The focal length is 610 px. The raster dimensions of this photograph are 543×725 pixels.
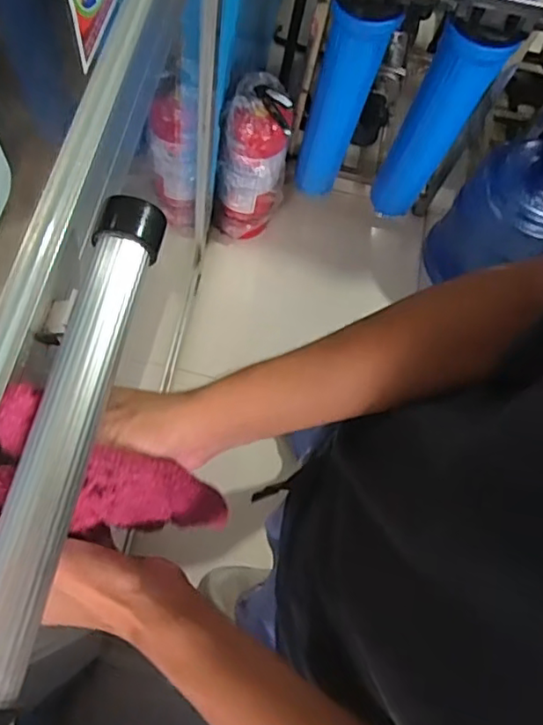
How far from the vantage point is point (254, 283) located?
4.871ft

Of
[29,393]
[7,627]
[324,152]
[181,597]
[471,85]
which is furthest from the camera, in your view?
[324,152]

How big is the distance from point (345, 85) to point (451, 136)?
315mm

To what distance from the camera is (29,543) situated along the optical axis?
301 mm

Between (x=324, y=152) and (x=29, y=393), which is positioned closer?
(x=29, y=393)

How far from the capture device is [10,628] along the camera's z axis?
0.940ft

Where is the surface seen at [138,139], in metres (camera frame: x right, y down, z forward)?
(-0.279, -0.470, 1.218)

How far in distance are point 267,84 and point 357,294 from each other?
0.57m

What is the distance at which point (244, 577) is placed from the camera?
1.22m

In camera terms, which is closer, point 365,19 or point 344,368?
point 344,368

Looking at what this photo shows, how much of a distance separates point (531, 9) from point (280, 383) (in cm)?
86.6

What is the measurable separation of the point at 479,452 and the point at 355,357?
12.5 centimetres

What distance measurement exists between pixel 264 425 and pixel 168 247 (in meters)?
1.10

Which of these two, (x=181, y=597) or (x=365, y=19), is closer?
(x=181, y=597)

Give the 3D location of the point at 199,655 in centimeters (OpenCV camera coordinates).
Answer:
(-4.0, 15.7, 34.8)

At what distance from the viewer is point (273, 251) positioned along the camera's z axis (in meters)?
1.52

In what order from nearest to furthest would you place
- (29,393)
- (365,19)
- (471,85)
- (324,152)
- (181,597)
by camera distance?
(29,393)
(181,597)
(365,19)
(471,85)
(324,152)

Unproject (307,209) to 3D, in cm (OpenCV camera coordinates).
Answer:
(9.3, -40.1, 156.4)

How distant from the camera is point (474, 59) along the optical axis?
1.01 m

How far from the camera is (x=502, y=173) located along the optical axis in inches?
50.06

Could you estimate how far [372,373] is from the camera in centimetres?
39.0

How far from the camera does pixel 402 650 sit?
0.30 meters

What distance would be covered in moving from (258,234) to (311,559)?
1.17 meters
